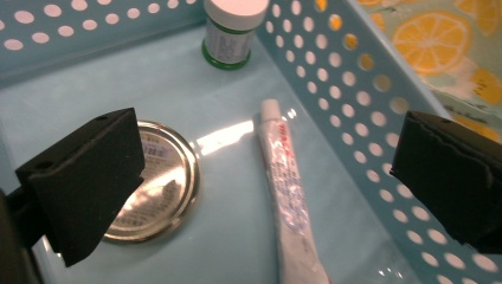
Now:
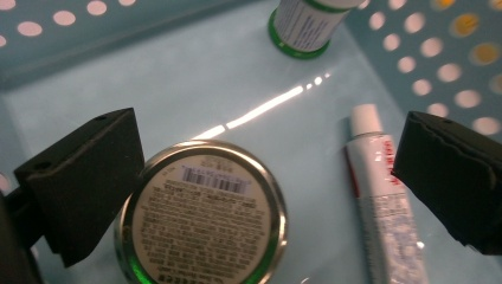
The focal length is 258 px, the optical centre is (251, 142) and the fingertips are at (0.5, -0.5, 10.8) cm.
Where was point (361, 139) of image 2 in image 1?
[265, 123]
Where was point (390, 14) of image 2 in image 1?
[285, 36]
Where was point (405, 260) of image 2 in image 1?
[293, 210]
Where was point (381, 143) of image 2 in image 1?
[278, 126]
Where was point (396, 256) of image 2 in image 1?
[286, 206]
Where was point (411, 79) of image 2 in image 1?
[305, 82]
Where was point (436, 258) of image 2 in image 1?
[325, 214]
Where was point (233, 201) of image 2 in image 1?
[158, 163]
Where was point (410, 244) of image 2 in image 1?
[297, 198]
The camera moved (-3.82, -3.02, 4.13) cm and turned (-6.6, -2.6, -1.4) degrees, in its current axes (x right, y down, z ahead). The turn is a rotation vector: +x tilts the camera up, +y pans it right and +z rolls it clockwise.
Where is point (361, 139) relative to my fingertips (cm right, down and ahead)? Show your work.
Match in image 1: (265, 123)
Lens distortion: small
Corrected for the turn = (265, 123) rotated by (6.6, 2.6, 1.4) degrees = (278, 93)
Parallax in x = 278 - 361 = -83 px
Pixels from centre = 278 - 251 = 27 px
Depth = (focal length · move right - pixels from centre · move ahead) / parallax = (258 · (-3.82) - 27 · 4.13) / (-83) = (-985.56 - 111.51) / (-83) = -1097.07 / (-83) = 13.2 cm
Right of the camera = (x - centre x) · depth / focal length = (361 - 251) · 13.2 / 258 = 5.6 cm
Down from the camera = (y - centre y) · depth / focal length = (139 - 142) · 13.2 / 258 = -0.2 cm
Offset = (right, down, depth) - fingertips = (5.6, -0.2, 13.2) - (0.5, -0.5, 10.8) = (5.1, 0.3, 2.4) cm
Is that point where the fingertips would close? no
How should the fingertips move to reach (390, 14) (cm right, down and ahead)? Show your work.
Match in image 1: (285, 36)
Lens distortion: small
Corrected for the turn = (285, 36) rotated by (6.6, 2.6, 1.4) degrees = (302, -1)
Parallax in x = 302 - 390 = -88 px
Pixels from centre = 302 - 251 = 51 px
Depth = (focal length · move right - pixels from centre · move ahead) / parallax = (258 · (-3.82) - 51 · 4.13) / (-88) = (-985.56 - 210.63) / (-88) = -1196.19 / (-88) = 13.6 cm
Right of the camera = (x - centre x) · depth / focal length = (390 - 251) · 13.6 / 258 = 7.3 cm
Down from the camera = (y - centre y) · depth / focal length = (14 - 142) · 13.6 / 258 = -6.7 cm
Offset = (right, down, depth) - fingertips = (7.3, -6.7, 13.6) - (0.5, -0.5, 10.8) = (6.8, -6.2, 2.8) cm
Is that point where the fingertips would close? no
